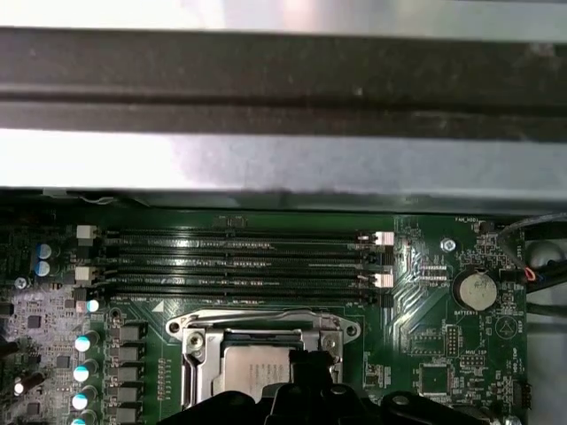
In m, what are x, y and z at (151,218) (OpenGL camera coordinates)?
(-0.071, -0.001, -0.188)

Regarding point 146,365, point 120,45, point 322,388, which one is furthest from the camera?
point 146,365

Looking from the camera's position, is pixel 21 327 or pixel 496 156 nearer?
pixel 496 156

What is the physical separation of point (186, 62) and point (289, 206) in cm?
14.0

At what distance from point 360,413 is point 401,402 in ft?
0.04

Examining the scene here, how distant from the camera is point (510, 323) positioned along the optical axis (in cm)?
18.9

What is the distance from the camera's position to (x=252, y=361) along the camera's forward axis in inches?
6.99

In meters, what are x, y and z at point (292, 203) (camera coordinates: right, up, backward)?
(0.004, 0.007, -0.170)

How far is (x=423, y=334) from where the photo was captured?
0.19 metres

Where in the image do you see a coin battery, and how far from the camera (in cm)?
[471,289], 18.3 cm

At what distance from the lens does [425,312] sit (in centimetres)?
18.8

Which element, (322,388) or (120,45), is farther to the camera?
(322,388)

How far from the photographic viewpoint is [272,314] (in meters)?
0.18

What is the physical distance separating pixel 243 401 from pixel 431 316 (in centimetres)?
12.6

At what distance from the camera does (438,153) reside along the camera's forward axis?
1.62 inches

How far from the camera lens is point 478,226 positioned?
0.19 m

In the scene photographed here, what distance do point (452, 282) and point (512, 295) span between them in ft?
0.11

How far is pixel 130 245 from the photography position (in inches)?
7.30
